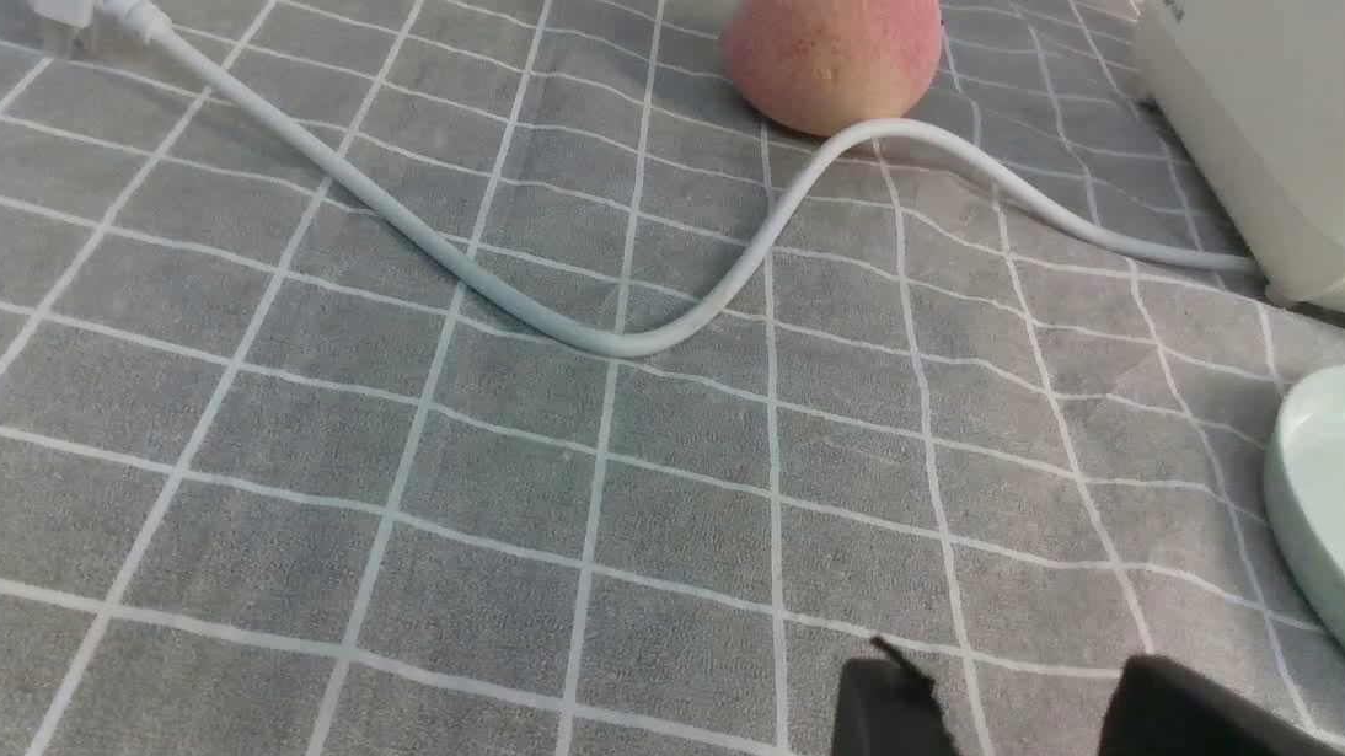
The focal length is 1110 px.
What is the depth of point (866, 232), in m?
0.384
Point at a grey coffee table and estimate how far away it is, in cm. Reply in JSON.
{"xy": [280, 492], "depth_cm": 23.3}
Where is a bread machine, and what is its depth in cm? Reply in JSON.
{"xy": [1265, 124], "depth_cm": 44.5}
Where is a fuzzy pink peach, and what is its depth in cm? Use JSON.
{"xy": [834, 62], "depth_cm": 39.0}
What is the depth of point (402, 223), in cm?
30.6
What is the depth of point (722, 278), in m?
0.341
